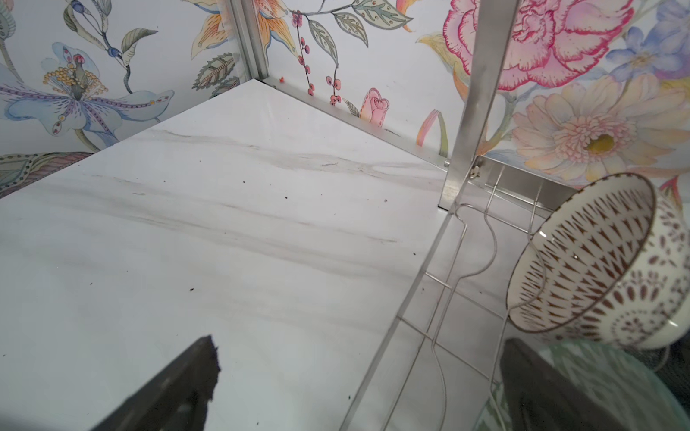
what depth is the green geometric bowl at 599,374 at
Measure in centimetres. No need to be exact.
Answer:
13 centimetres.
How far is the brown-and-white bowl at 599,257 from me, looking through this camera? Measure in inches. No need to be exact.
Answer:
I'd estimate 8 inches.
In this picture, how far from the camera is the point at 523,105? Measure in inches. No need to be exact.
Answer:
Maybe 12 inches.
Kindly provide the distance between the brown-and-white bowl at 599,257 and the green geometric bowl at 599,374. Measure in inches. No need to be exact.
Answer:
I'd say 5 inches.
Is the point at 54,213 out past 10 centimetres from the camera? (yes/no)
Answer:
yes
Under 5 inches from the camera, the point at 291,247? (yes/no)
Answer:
no
